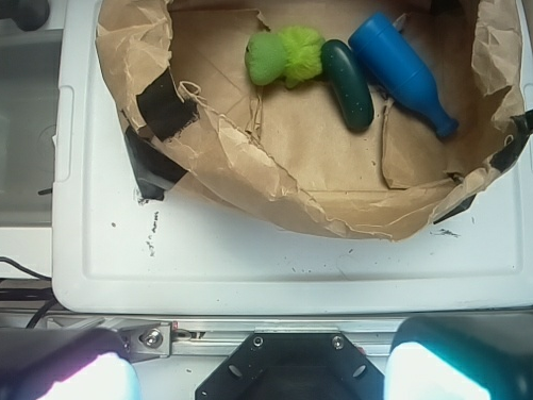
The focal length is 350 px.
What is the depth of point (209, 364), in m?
0.282
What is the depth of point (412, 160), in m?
0.277
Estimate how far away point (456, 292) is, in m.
0.277
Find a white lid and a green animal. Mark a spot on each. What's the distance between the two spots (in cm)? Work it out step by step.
White lid: at (298, 264), depth ≈ 28.0 cm
Green animal: at (282, 56), depth ≈ 25.7 cm
Difference in the image plane ≈ 15.7 cm
Depth difference = 28.0 - 25.7 = 2.3 cm
Straight-line distance = √(difference in the image plane² + depth difference²) = √(15.7² + 2.3²) = 15.9 cm
